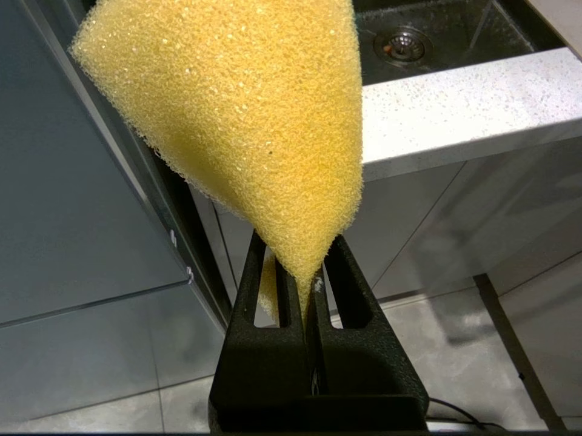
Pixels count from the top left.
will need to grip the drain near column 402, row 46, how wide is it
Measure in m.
0.110 m
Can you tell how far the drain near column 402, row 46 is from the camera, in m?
0.792 m
